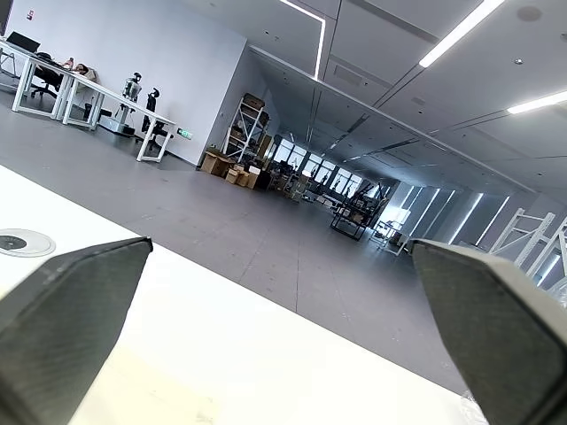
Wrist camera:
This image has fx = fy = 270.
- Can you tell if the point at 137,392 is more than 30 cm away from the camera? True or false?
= false
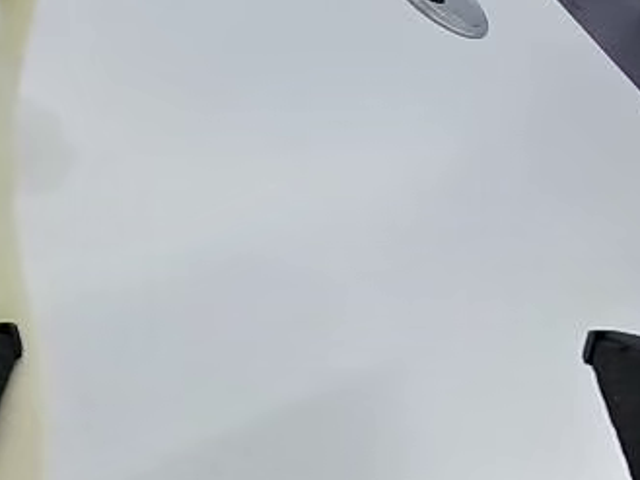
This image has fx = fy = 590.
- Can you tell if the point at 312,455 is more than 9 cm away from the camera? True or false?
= true
